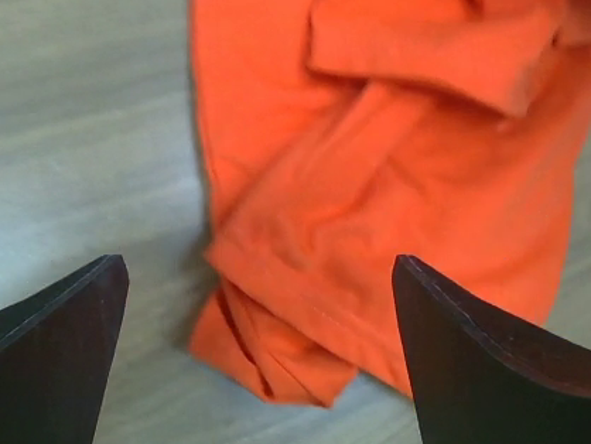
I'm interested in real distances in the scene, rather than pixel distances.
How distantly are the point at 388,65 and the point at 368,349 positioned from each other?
0.125 m

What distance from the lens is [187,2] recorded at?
24.1cm

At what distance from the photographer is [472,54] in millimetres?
238

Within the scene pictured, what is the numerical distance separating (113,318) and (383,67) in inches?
6.34

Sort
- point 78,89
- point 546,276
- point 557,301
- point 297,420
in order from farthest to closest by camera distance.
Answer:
point 557,301 > point 546,276 > point 297,420 > point 78,89

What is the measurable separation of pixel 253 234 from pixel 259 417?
80mm

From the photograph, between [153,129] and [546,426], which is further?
[153,129]

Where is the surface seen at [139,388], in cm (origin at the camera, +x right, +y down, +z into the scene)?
(-6.3, 6.7, 22.3)

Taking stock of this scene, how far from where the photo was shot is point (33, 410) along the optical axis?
3.74 inches

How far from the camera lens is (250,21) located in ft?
0.800

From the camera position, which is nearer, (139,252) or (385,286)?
(139,252)

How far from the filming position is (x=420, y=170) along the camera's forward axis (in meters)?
0.258

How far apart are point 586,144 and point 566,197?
52 millimetres

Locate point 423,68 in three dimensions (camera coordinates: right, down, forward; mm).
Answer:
(55, -66, 238)

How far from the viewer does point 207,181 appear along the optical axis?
23.9cm

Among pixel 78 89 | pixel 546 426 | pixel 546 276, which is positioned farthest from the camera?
pixel 546 276

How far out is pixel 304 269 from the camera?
9.20 inches

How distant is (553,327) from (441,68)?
0.156m

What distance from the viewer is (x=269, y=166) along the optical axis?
237 mm

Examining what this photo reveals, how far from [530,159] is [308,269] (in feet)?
0.412

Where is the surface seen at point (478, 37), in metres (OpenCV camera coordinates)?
(0.080, -0.080, 0.239)

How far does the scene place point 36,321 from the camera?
3.80 inches

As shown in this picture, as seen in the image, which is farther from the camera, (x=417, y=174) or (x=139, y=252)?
(x=417, y=174)
